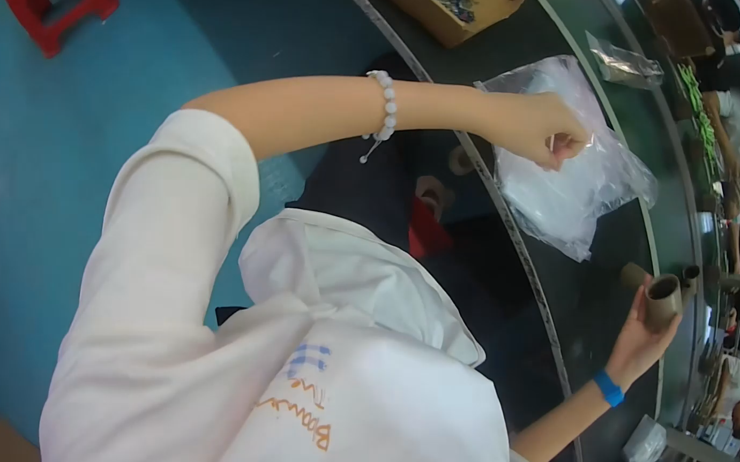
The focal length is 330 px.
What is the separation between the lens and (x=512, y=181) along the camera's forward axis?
0.365m

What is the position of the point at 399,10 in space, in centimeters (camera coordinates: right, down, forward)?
(4.7, -27.2, 34.0)

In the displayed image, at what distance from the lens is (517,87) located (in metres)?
0.352

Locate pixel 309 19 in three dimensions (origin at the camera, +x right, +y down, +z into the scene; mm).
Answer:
(-199, -828, 1068)

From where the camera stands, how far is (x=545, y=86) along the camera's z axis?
0.370 meters

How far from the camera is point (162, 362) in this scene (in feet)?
0.316

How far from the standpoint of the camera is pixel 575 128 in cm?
26.3

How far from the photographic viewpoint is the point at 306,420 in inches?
5.39

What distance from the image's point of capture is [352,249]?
0.405 m

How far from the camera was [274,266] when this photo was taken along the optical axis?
384 mm

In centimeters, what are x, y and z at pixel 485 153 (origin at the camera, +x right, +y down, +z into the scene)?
(13.6, -9.1, 36.0)

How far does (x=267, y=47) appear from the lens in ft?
3.477
